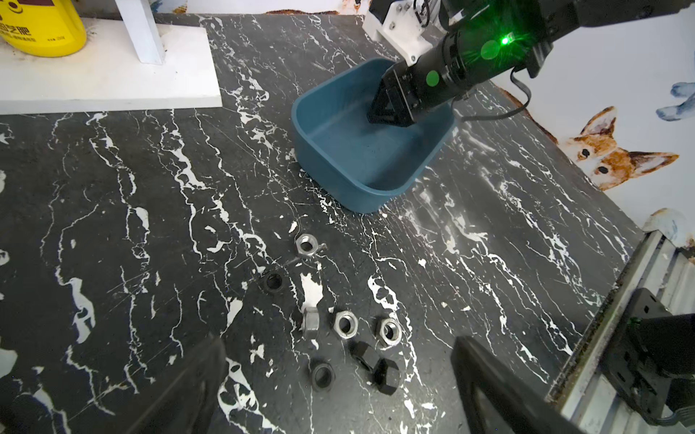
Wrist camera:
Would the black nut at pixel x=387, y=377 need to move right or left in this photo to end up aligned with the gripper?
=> left
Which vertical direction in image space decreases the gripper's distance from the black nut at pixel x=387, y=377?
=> down
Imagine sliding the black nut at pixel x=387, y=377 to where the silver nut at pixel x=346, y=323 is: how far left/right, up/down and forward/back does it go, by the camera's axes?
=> left by 3.6 cm, up by 3.0 cm and forward by 3.4 cm
